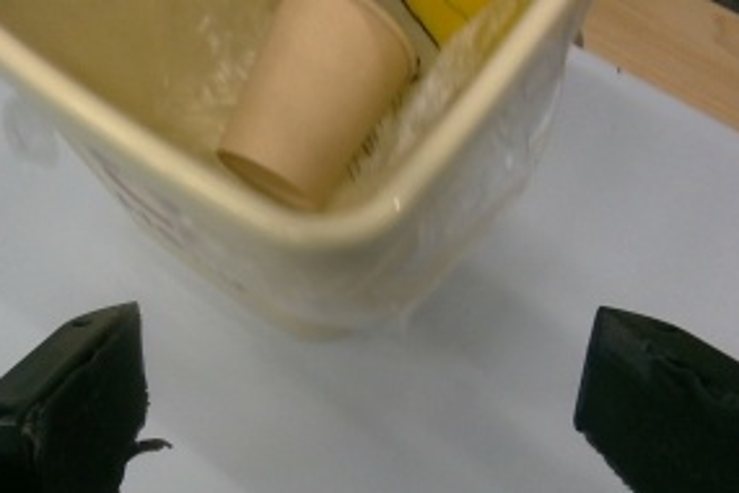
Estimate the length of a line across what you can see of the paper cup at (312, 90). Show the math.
Physical size: about 6.0 cm
Endpoints: (254, 62), (375, 122)
Size in the image = sqrt((375 - 254)^2 + (122 - 62)^2) = 135 px
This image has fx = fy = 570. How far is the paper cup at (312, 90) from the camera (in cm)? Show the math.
Depth = focal length * physical size / size in the image = 570 * 6.0 / 135 = 25.3 cm
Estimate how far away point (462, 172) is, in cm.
15.3
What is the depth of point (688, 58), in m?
0.342
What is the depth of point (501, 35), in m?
0.169
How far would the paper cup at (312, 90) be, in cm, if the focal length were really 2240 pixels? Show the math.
Depth = focal length * physical size / size in the image = 2240 * 6.0 / 135 = 99.6 cm
